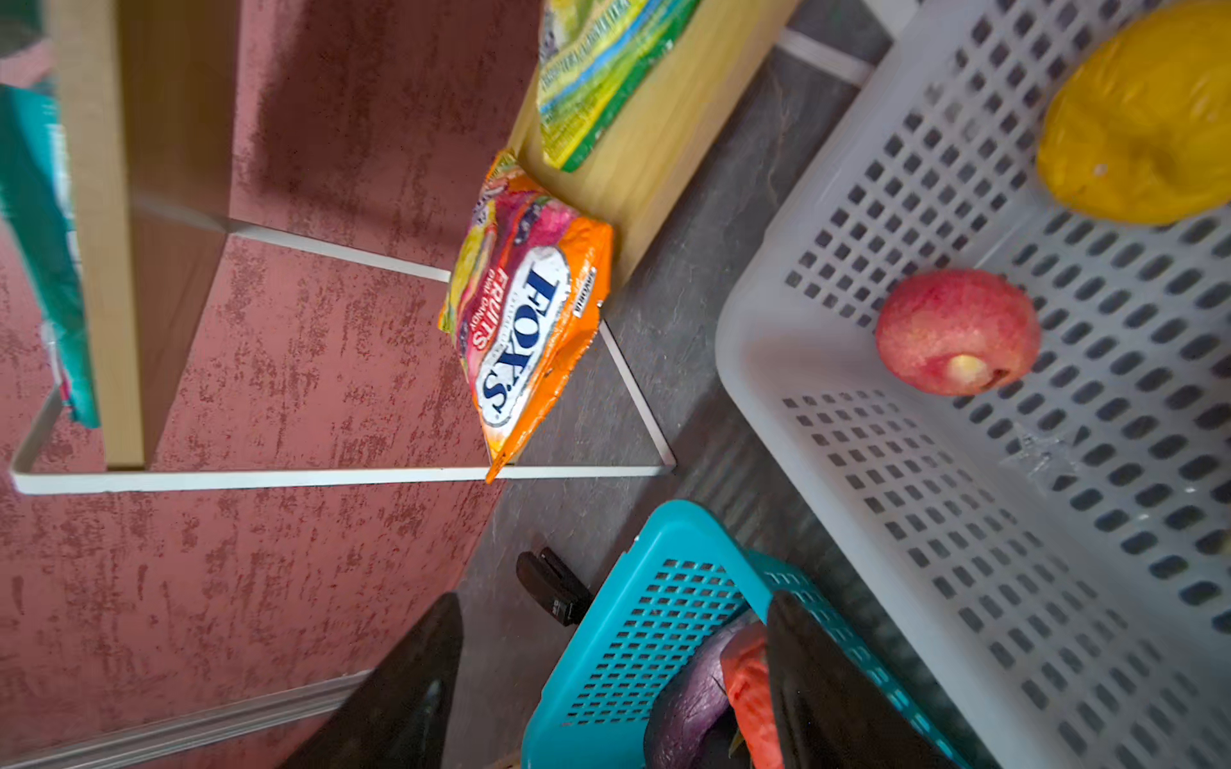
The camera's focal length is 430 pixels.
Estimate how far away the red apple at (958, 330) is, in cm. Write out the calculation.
Actual size ~ 5.2 cm
Edge pixels: (958, 269), (958, 395)
Size in pixels = 395 - 269 = 126 px
Distance = focal length * actual size / size in pixels = 430 * 5.2 / 126 = 17.7 cm
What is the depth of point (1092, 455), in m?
0.181
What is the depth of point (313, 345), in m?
0.424
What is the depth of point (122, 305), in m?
0.143
